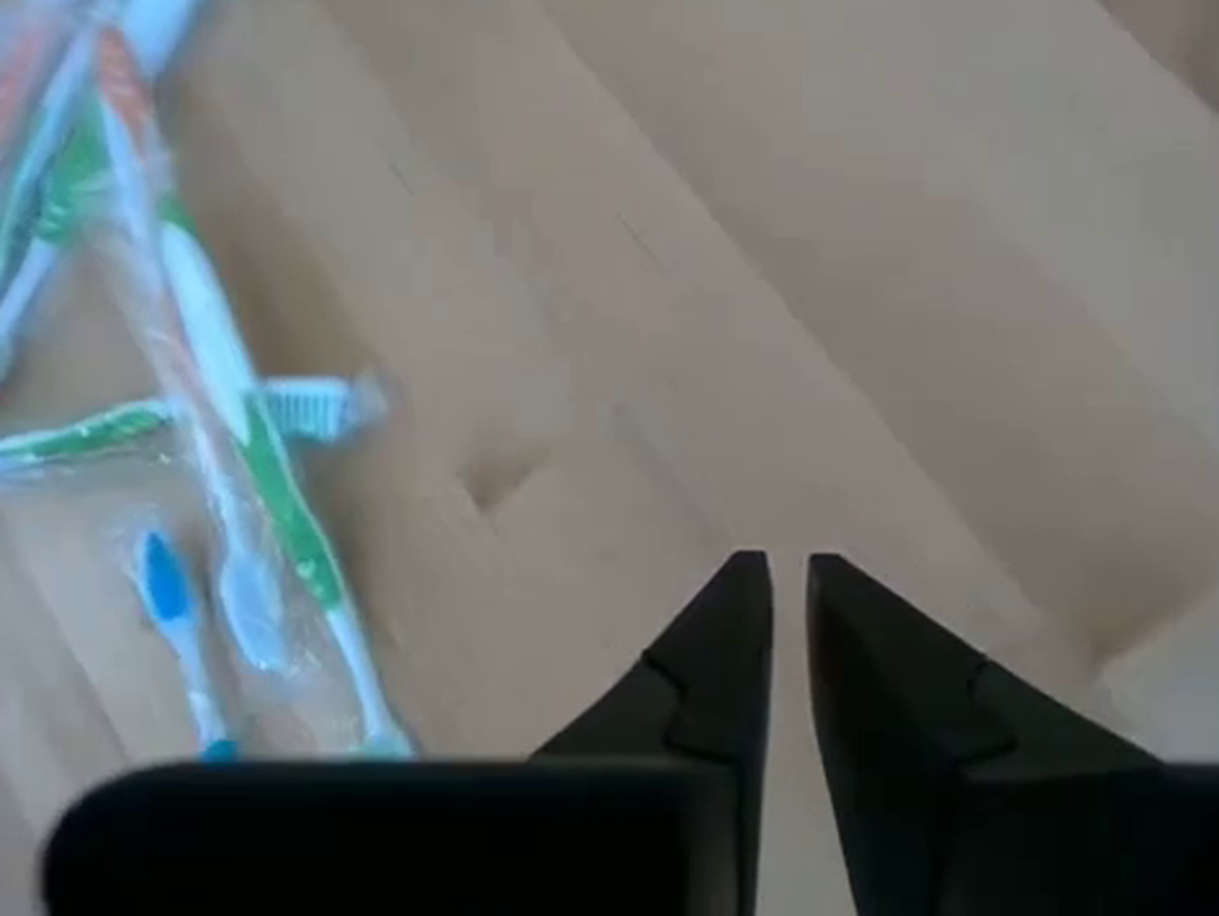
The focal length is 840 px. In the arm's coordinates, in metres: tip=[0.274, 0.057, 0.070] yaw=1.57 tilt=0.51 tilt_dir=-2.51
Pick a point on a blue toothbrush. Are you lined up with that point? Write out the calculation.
Blue toothbrush: pixel (163, 580)
Going straight down, the gripper lands at: (878, 548)
Gap right in the image ≈ -0.193 m
Gap up in the image ≈ -0.013 m
Image right, in the arm's axes = (cos(yaw), sin(yaw)) = (cos(1.57), sin(1.57)) = (0.001, 1.000)
Image up, in the arm's axes = (-sin(yaw), cos(yaw)) = (-1.000, 0.001)
Move = gap right × image right + gap up × image up = -0.193 × (0.001, 1.000) + (-0.013) × (-1.000, 0.001) = (0.013, -0.193) m
Goal = tip + move = (0.274, 0.057) + (0.013, -0.193) = (0.287, -0.136) m
Distance to move = √(0.013² + (-0.193)²) = 0.193 m
Lined up (within 0.02 m)? 0.193 ≥ 0.02, so no
